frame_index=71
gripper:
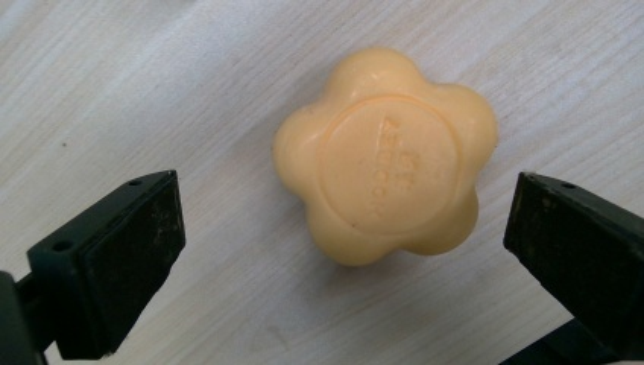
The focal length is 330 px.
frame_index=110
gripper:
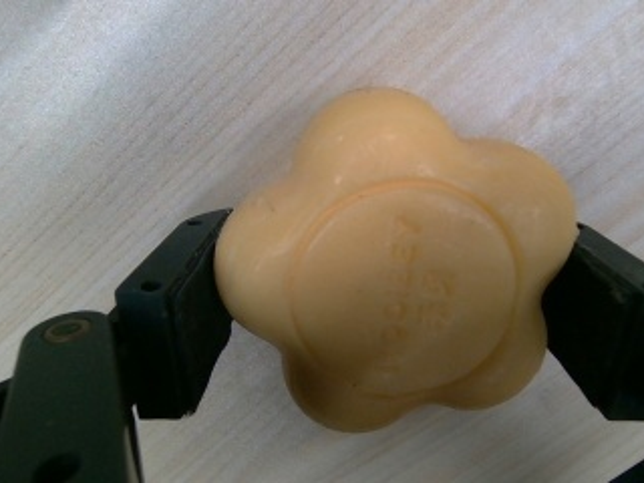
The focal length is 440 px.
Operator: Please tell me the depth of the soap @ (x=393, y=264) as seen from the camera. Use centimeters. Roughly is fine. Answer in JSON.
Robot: {"estimate_cm": 7}
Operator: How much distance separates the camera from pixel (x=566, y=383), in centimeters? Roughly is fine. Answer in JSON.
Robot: {"estimate_cm": 12}
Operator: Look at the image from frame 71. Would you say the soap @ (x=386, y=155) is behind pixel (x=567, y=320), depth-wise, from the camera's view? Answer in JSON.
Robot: {"estimate": false}
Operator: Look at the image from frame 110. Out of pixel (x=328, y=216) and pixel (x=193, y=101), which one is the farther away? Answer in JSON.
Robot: {"estimate": "pixel (x=193, y=101)"}
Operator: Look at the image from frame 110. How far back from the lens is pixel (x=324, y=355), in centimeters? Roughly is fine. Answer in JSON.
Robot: {"estimate_cm": 8}
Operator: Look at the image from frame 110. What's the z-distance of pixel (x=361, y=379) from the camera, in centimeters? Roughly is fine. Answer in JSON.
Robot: {"estimate_cm": 8}
